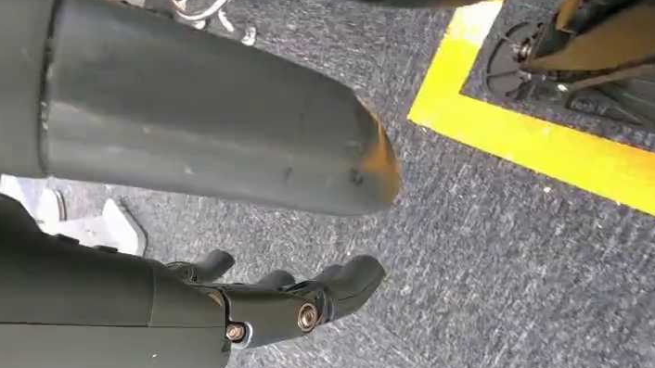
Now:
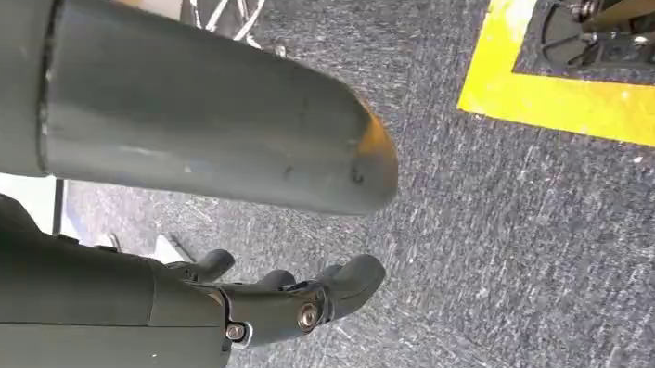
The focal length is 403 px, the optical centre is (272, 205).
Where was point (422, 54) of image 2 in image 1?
[384, 61]
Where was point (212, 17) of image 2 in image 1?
out of view
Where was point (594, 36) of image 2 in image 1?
[528, 75]
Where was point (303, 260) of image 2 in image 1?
[249, 240]
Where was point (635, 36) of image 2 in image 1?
[559, 84]
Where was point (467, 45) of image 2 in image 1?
[424, 60]
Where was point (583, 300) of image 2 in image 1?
[486, 305]
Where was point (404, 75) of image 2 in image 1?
[364, 78]
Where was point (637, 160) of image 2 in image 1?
[546, 190]
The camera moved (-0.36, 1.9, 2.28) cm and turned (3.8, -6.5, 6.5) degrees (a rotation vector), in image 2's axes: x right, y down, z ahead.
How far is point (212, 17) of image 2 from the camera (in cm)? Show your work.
Match in image 1: out of view, so can't triangulate
Estimated depth ≈ 103.6 cm
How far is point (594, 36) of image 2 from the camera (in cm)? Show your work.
Match in image 1: (528, 75)
Lens distortion: small
Without the rotation = (528, 75) rotated by (-3.8, 6.5, -6.5) degrees = (574, 62)
Disparity in y = 62 − 36 = 26 px
Pixels from centre = 62 − 205 = -143 px
Depth = (focal length × move down − pixels from centre × move ahead) ÷ disparity = (403 × 1.9 − (-143) × 2.28) ÷ 26 = (765.7 − (-326.04)) ÷ 26 = 1091.74 ÷ 26 = 42.0 cm
